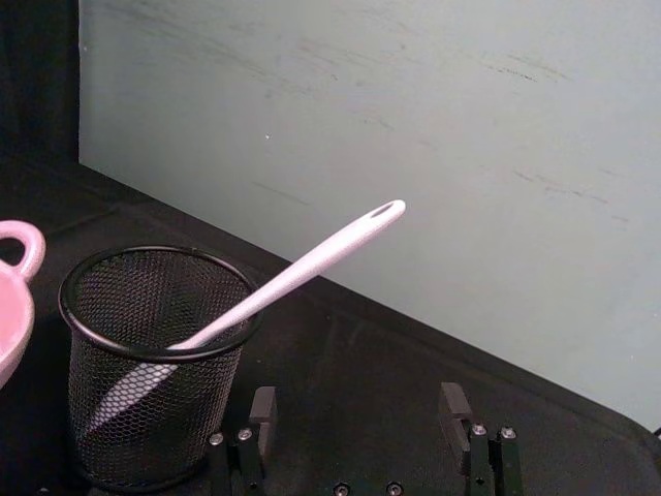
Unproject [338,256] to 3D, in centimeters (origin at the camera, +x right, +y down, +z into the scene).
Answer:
(0.4, 0.3, 17.5)

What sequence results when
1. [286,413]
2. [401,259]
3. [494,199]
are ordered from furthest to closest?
[401,259], [494,199], [286,413]

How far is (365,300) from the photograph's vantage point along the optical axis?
1.420ft

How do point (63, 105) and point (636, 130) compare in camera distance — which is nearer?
point (636, 130)

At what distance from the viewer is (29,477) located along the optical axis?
0.214 meters

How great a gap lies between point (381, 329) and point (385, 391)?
0.076 m

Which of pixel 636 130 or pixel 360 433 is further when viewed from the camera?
pixel 636 130

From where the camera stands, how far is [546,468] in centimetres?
31.4

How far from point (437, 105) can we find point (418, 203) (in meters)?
0.158

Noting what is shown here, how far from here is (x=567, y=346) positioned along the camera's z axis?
27.61 inches

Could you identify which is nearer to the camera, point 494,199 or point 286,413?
point 286,413

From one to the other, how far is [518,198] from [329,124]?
1.083ft

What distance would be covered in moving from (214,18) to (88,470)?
2.286 ft

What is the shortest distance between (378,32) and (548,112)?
0.278m

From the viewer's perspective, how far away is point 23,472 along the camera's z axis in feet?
0.704

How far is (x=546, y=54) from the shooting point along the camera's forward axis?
561 mm

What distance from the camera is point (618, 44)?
53.4 centimetres

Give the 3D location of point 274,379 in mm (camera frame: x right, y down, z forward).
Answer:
(-42, 99, 308)

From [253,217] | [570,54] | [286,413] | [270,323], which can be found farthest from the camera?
[253,217]

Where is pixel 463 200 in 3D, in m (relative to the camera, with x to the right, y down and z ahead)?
(0.220, -0.079, 0.668)

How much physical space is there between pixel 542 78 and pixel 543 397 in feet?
1.443

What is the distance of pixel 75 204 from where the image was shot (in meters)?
0.416

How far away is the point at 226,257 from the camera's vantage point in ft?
1.370
